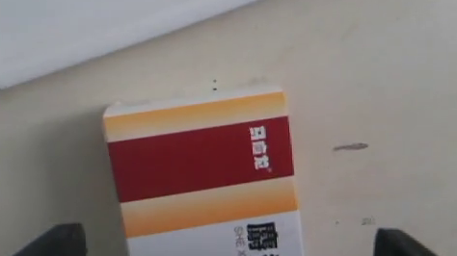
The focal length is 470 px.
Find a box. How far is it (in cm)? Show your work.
Location: (203, 167)
Opposite edges: (130, 255), (301, 235)
Apparent span = sqrt((301 - 130)^2 + (255 - 235)^2) = 172 px
True span ≈ 5.6 cm
Depth = focal length * true span / apparent span = 470 * 5.6 / 172 = 15.3 cm
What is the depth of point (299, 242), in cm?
15.8
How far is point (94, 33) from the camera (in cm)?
16.5
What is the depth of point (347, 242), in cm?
19.2
